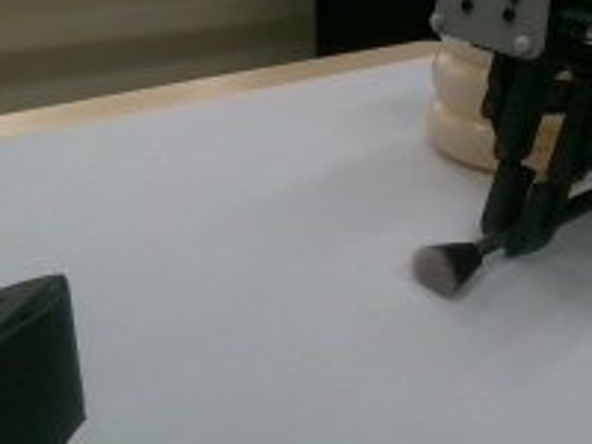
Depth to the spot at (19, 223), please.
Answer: 33.1 centimeters.
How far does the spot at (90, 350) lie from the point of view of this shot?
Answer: 24.8 centimeters.
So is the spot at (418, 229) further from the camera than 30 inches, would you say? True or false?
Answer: False.
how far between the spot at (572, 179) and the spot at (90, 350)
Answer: 22.2 centimeters.
